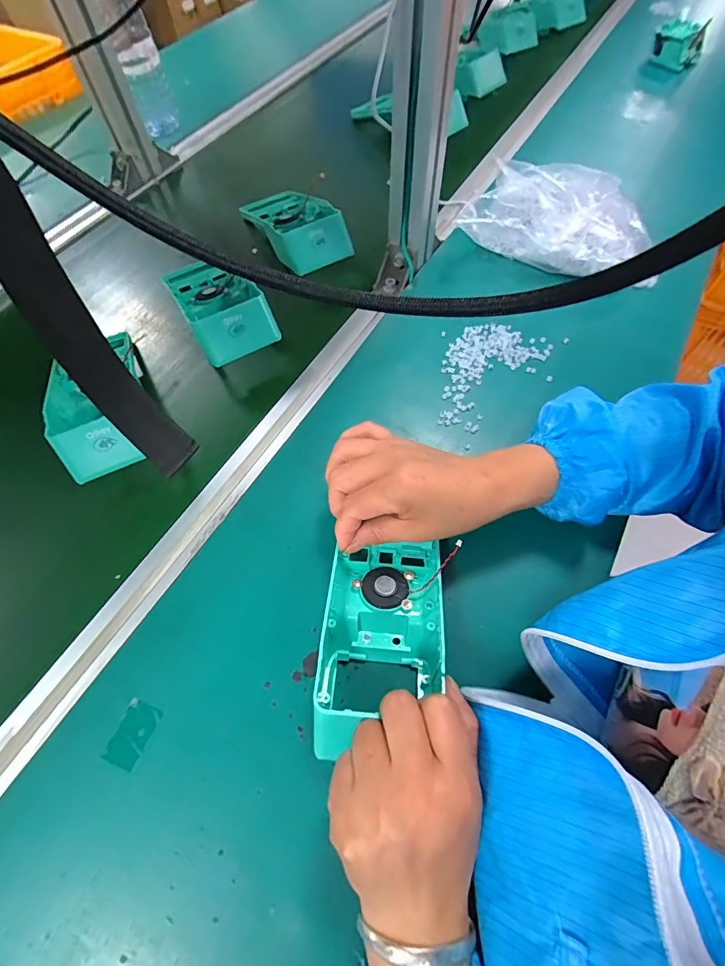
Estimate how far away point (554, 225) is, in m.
0.459
